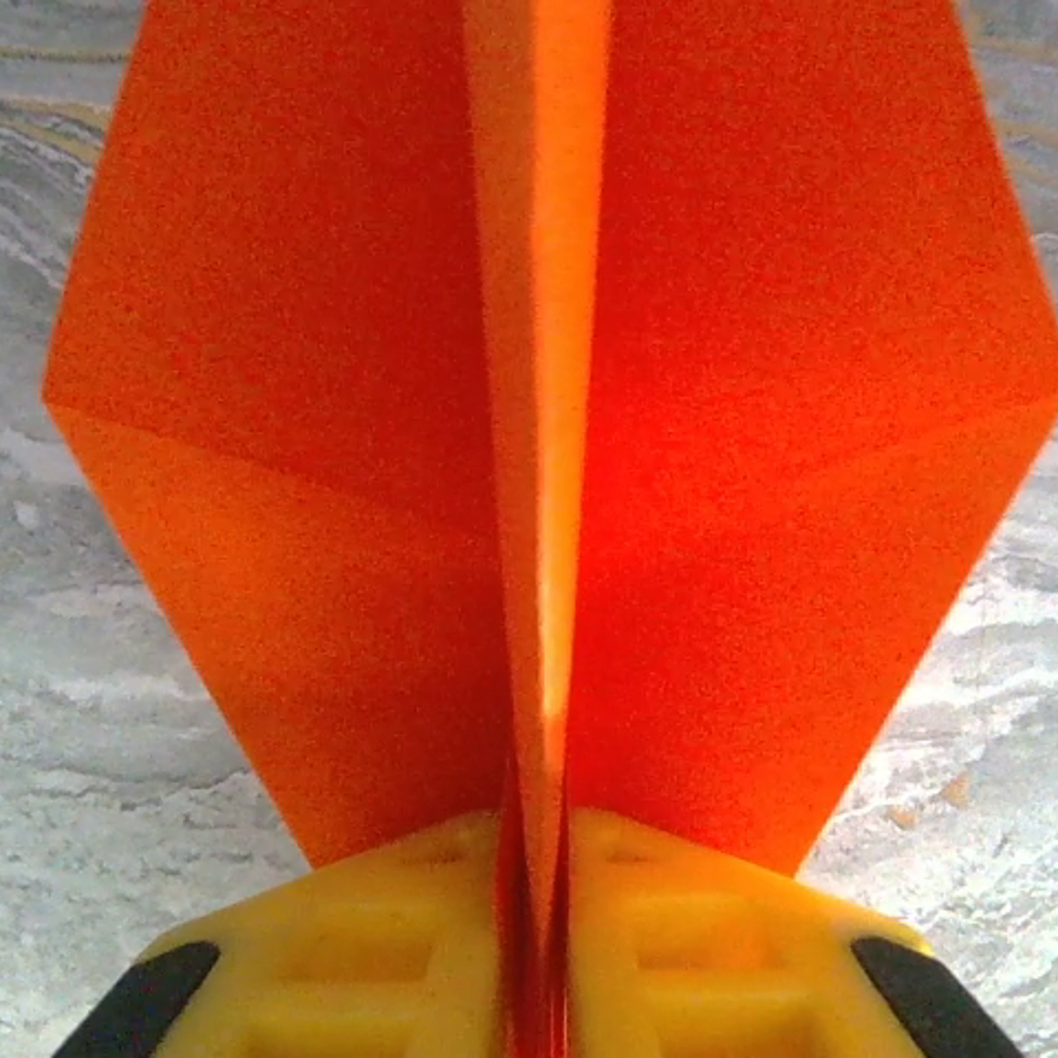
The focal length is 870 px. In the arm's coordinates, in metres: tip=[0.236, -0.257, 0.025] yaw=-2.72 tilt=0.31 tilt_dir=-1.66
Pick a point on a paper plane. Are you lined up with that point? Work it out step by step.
Paper plane: pixel (730, 441)
Going straight down, the gripper lands at: (517, 804)
Gap right in the image ≈ 0.015 m
Gap up in the image ≈ 0.046 m
Image right, in the arm's axes = (cos(yaw), sin(yaw)) = (cos(-2.72), sin(-2.72)) = (-0.912, -0.409)
Image up, in the arm's axes = (-sin(yaw), cos(yaw)) = (0.409, -0.912)
Move = gap right × image right + gap up × image up = 0.015 × (-0.912, -0.409) + 0.046 × (0.409, -0.912) = (0.005, -0.048) m
Target = tip + move = (0.236, -0.257) + (0.005, -0.048) = (0.241, -0.305) m
Length of the move = √(0.005² + (-0.048)²) = 0.048 m
Lined up (within 0.02 m)? 0.048 ≥ 0.02, so no
